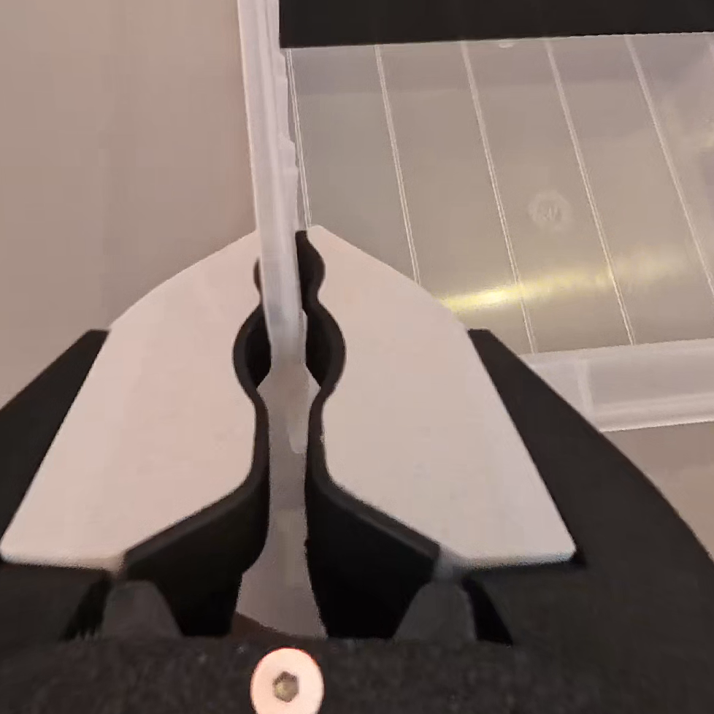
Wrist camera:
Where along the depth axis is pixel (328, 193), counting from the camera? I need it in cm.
It's 20.4 cm away.
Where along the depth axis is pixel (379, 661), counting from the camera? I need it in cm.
It's 5.5 cm away.
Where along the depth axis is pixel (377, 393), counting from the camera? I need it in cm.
It's 8.5 cm away.
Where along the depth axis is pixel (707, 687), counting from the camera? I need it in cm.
It's 6.1 cm away.
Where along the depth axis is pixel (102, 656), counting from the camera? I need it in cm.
It's 5.3 cm away.
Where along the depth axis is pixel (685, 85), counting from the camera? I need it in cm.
It's 23.2 cm away.
